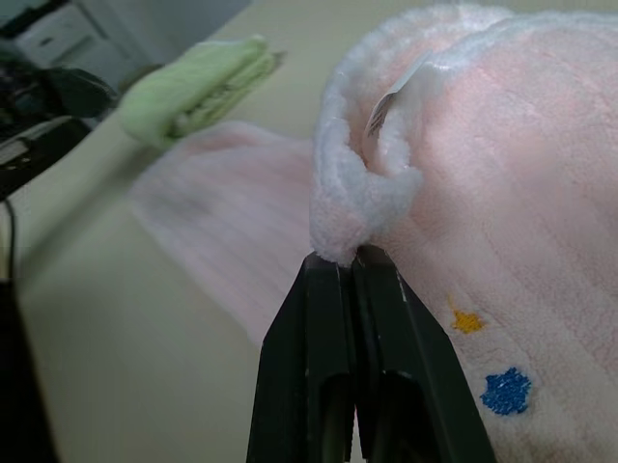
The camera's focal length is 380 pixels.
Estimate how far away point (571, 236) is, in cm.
9.8
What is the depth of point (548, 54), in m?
0.113
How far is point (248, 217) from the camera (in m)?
0.256
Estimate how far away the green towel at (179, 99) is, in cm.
41.3
